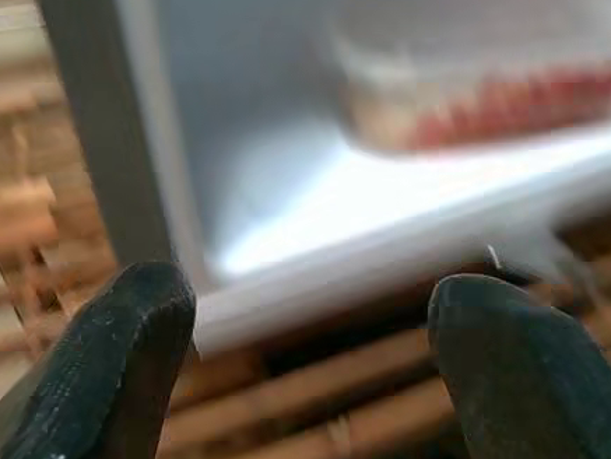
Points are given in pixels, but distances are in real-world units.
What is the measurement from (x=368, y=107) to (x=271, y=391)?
15.8cm

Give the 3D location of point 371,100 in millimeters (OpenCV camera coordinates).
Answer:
(34, -68, 302)

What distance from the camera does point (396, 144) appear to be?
30.7 cm

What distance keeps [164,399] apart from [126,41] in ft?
0.38

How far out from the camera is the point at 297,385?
0.764ft

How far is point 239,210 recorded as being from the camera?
0.880ft

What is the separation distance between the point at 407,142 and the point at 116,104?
0.18 meters

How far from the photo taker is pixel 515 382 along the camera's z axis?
74mm

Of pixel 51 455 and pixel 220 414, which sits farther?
pixel 220 414

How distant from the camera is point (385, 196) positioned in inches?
10.89

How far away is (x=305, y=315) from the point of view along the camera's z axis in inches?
10.11

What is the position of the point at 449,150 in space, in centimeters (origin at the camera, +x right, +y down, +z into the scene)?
(7.6, -4.2, 30.6)

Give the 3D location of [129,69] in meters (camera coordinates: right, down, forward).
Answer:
(-0.052, -0.047, 0.165)

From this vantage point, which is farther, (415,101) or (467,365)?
(415,101)

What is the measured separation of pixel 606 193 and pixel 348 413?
0.19m

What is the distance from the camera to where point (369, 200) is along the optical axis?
275mm

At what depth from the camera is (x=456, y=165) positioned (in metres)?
0.29

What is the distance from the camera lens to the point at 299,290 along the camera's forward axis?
0.25 m

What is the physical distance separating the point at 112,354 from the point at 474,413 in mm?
57

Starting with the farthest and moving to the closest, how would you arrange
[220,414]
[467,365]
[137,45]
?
1. [220,414]
2. [137,45]
3. [467,365]

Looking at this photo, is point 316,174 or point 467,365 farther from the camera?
point 316,174

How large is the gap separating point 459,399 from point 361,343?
0.18 metres

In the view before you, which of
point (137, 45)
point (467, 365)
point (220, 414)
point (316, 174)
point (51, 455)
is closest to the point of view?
point (51, 455)
